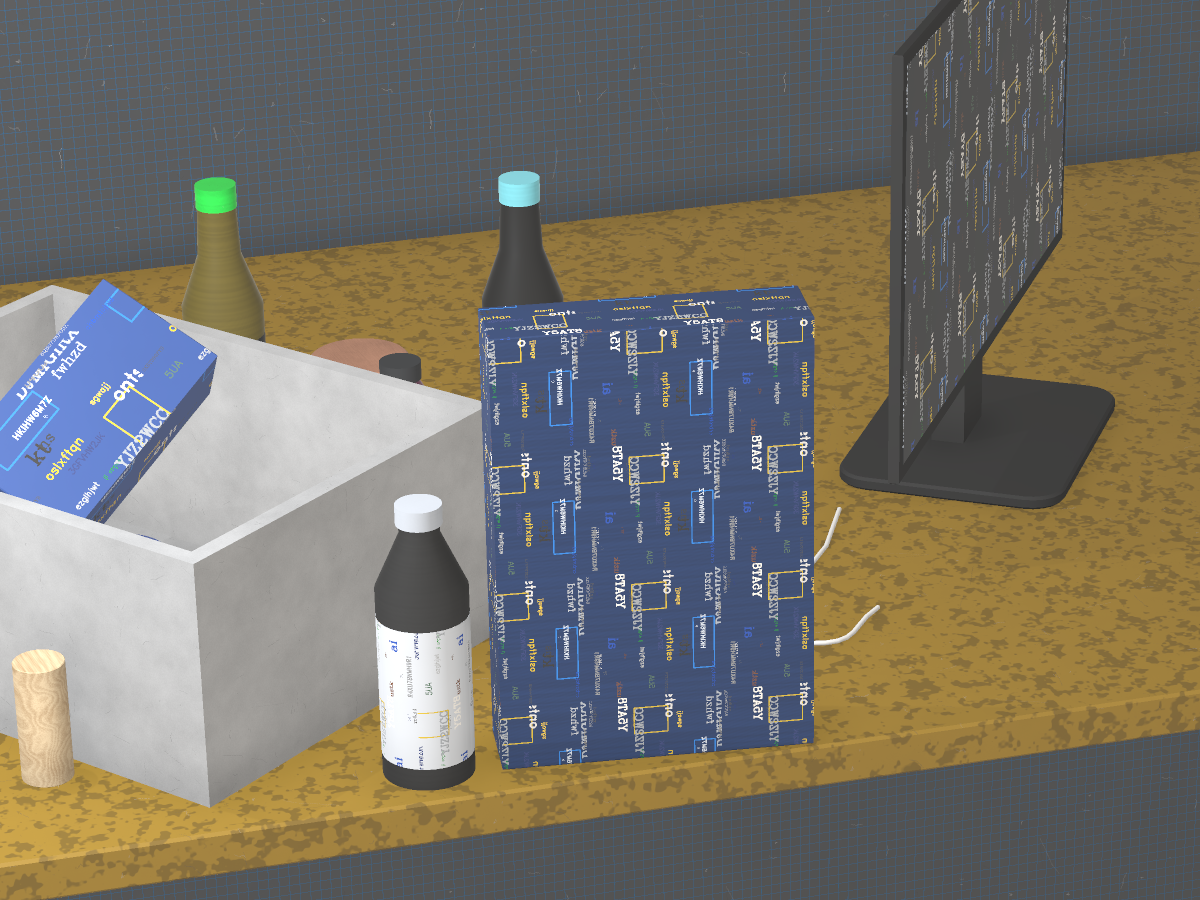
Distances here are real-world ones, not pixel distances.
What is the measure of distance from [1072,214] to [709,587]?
40.94 inches

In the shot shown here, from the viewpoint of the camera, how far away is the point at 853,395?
3.101 meters

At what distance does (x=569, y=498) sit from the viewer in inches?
97.71

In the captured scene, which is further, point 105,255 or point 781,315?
point 105,255

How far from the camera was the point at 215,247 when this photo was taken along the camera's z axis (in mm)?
2897

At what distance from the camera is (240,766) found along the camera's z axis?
2530 millimetres

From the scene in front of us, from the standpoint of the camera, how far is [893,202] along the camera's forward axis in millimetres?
2684

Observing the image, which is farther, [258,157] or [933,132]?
[258,157]

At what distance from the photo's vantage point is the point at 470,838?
3683 mm

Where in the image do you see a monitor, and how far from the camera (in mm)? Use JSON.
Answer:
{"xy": [975, 262], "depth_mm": 2911}

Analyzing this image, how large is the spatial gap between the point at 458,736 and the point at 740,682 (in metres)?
0.184

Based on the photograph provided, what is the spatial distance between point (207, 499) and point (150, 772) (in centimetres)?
35.1

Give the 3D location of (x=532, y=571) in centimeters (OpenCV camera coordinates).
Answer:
(-4.2, 7.6, 249.8)

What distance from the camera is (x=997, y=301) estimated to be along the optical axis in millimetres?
2996

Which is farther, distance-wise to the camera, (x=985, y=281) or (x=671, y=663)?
(x=985, y=281)

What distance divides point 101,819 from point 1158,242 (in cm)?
125.7

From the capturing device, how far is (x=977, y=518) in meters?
2.888

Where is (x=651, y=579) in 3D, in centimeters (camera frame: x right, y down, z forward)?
(3.2, 8.2, 251.2)
